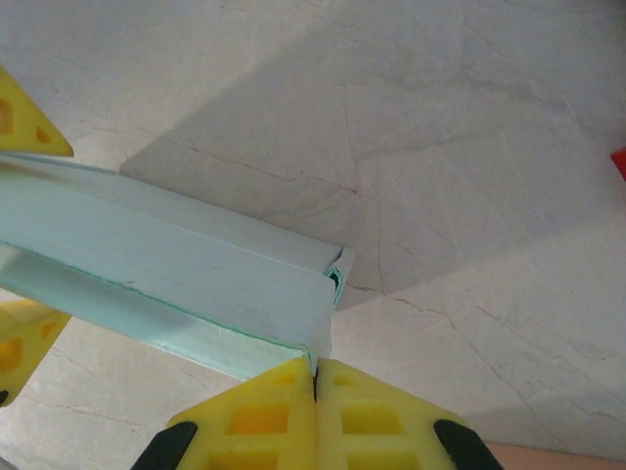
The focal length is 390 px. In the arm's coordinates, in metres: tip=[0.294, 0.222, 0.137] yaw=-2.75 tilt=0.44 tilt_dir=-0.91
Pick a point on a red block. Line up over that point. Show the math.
Red block: pixel (618, 157)
Going straight down, the gripper lands at: (341, 289)
Gap right in the picture ≈ 0.136 m
Gap up in the picture ≈ 0.067 m
Picture right, in the arm's axes = (cos(yaw), sin(yaw)) = (cos(-2.75), sin(-2.75)) = (-0.924, -0.382)
Picture up, in the arm's axes = (-sin(yaw), cos(yaw)) = (0.382, -0.924)
Move = gap right × picture right + gap up × picture up = 0.136 × (-0.924, -0.382) + 0.067 × (0.382, -0.924) = (-0.100, -0.114) m
Goal = tip + move = (0.294, 0.222) + (-0.100, -0.114) = (0.194, 0.108) m
Distance to move = √((-0.100)² + (-0.114)²) = 0.152 m
Lined up already (within 0.02 m)? 0.152 ≥ 0.02, so no
